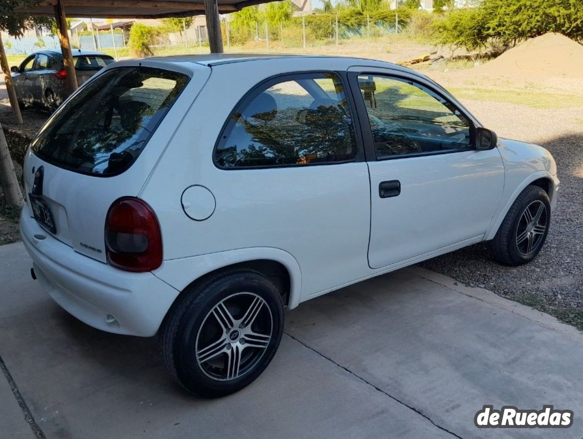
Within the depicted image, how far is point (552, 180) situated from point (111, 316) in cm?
380

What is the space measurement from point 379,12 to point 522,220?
40645 millimetres

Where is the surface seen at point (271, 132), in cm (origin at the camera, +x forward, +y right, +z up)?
(313, -11, 49)

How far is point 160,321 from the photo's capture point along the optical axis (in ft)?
9.00

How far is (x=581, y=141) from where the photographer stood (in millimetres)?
9797

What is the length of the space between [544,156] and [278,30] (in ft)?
131

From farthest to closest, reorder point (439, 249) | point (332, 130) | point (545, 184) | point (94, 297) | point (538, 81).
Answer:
point (538, 81)
point (545, 184)
point (439, 249)
point (332, 130)
point (94, 297)

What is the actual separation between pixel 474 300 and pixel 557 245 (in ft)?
5.18

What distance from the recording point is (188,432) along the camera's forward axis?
2787 mm

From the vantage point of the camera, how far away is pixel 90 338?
364 centimetres

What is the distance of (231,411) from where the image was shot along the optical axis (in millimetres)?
2953

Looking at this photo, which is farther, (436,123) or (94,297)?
(436,123)

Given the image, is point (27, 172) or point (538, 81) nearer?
point (27, 172)

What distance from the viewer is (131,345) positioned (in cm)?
358

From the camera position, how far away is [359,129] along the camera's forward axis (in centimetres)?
346

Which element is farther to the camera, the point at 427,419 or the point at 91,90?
the point at 91,90

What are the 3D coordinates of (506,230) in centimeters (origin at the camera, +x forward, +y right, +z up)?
(452, 173, -9)

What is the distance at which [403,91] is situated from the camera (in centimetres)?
415

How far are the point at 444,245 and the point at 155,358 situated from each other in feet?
7.03

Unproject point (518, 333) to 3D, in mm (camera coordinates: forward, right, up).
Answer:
(3693, 1495, -750)

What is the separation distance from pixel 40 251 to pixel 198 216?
1113 millimetres

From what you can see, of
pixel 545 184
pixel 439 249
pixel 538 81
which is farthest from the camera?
pixel 538 81

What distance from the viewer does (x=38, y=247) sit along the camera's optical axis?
3244 millimetres
